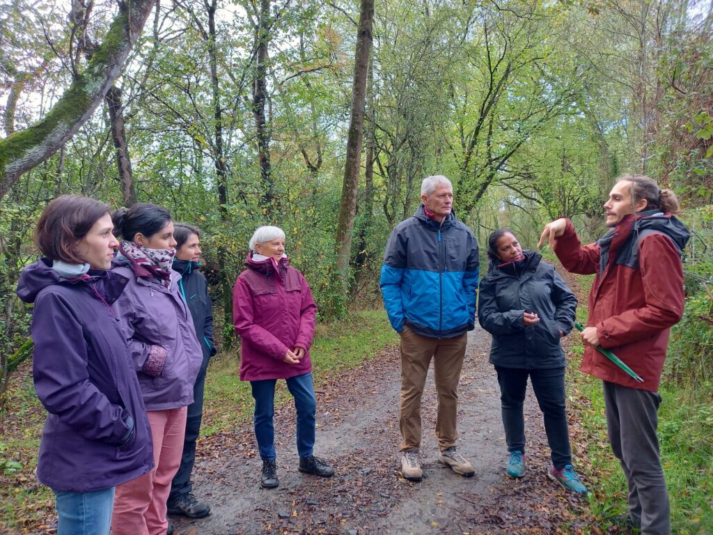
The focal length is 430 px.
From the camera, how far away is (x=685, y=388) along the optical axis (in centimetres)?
516

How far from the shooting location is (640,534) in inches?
118

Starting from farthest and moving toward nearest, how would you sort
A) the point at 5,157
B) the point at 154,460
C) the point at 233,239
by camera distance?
the point at 233,239 > the point at 5,157 > the point at 154,460

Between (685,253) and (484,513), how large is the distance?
13.9 ft

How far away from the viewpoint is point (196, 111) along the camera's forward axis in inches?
313

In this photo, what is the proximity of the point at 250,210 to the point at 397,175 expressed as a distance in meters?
6.27

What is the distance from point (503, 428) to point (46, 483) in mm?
4424

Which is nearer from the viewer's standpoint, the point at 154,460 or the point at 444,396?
the point at 154,460

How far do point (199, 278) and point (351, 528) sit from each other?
2333 millimetres

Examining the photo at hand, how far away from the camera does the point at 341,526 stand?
3.21 meters

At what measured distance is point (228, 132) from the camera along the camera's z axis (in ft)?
26.3

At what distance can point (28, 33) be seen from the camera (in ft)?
18.8

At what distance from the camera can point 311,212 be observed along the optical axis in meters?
9.55

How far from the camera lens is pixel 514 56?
15.2 metres

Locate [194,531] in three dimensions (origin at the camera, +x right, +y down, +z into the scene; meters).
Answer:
(-1.21, 1.98, 3.23)

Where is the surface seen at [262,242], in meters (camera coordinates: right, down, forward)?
(-0.84, -0.22, 3.86)

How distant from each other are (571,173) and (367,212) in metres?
13.9

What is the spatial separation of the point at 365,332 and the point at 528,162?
41.0 feet

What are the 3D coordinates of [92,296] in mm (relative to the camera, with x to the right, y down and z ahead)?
(-1294, 142, 2119)

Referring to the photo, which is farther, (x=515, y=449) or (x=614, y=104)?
(x=614, y=104)

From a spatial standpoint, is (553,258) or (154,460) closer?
(154,460)

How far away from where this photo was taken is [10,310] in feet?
19.5

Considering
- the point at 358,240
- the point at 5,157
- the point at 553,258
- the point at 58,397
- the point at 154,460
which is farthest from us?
the point at 553,258
